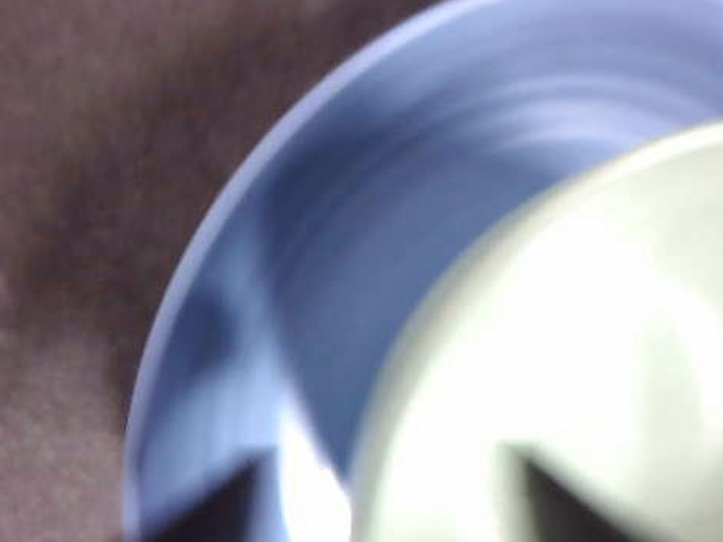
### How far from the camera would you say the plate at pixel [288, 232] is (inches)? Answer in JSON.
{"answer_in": 5}

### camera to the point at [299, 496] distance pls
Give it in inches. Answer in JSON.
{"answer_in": 6}

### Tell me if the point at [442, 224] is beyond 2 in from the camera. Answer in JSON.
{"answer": true}

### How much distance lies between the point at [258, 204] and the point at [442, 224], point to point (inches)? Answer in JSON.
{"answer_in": 2}

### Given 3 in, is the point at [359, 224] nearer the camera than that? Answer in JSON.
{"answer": false}

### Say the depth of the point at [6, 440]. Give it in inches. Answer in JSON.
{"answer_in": 6}

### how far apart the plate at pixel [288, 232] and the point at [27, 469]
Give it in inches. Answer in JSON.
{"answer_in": 3}

